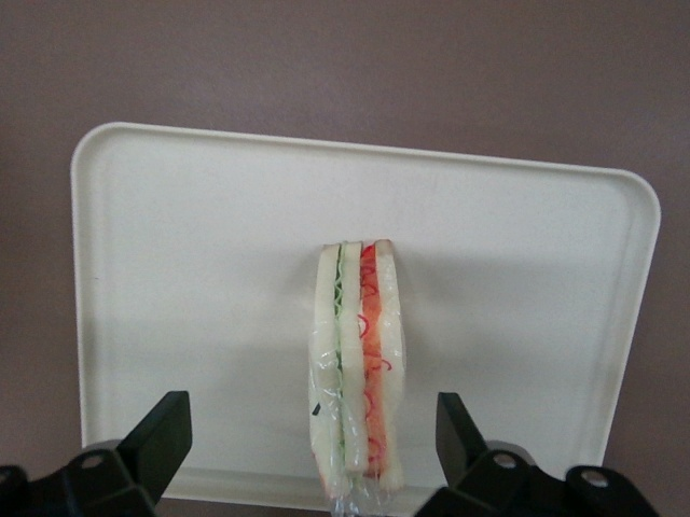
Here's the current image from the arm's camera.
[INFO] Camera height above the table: 11.0 inches.
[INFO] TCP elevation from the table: 5.0 inches.
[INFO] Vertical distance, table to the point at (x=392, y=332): 2.3 inches.
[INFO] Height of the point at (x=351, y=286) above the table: 1.5 inches.
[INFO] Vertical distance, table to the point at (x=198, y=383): 0.0 inches.
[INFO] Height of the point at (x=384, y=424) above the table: 3.1 inches.
